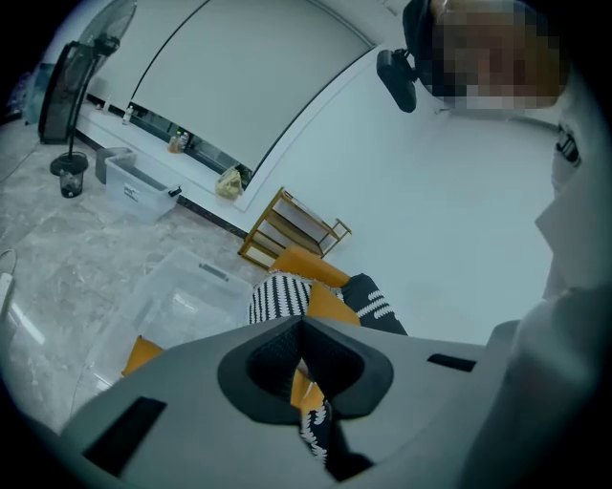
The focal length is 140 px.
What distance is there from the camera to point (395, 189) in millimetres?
1231

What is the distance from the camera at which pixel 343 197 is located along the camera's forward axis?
1398 millimetres

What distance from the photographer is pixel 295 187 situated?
1.28 m

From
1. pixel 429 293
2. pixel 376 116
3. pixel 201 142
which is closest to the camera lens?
pixel 429 293

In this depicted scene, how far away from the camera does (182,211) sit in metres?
1.09

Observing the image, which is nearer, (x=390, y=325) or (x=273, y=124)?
(x=390, y=325)

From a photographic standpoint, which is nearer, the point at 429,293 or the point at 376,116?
the point at 429,293

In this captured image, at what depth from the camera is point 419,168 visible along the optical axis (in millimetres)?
1089

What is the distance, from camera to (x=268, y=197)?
1.28 m

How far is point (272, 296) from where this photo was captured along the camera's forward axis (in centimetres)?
71.3

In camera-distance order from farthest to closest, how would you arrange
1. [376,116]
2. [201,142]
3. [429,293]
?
1. [201,142]
2. [376,116]
3. [429,293]

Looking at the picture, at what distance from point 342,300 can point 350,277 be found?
0.610 ft

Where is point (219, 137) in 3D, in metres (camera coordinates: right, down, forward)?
(-0.778, -0.976, 1.032)

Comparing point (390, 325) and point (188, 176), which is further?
point (188, 176)

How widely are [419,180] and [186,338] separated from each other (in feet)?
6.53

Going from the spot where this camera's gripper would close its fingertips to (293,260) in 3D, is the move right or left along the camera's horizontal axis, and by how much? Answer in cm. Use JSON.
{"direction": "left", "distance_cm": 7.6}

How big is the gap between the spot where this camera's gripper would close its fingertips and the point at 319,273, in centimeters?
85.3

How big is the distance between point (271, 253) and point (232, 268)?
14.34 inches

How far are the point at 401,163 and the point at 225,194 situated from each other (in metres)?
1.79

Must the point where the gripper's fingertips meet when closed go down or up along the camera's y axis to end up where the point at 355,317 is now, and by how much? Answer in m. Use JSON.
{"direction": "down", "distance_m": 0.401}

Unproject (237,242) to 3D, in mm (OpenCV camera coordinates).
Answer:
(-669, -11, 1368)

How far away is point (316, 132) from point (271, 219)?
0.84 meters

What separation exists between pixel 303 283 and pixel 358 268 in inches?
21.90

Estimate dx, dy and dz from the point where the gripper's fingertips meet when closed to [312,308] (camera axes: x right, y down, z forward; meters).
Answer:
(0.028, 0.255, 0.540)

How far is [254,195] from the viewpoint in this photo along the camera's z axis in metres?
1.25

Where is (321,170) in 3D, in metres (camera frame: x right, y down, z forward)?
(0.157, -0.665, 1.228)

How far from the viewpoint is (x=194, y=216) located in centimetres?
117.9
